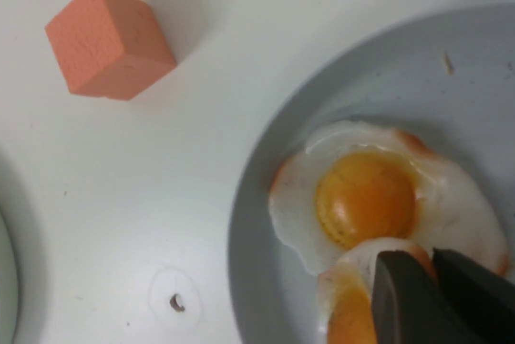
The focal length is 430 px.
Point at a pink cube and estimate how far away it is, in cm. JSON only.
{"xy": [114, 56], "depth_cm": 19.1}
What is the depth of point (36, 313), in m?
0.28
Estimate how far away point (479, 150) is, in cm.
16.5
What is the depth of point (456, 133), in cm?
16.8
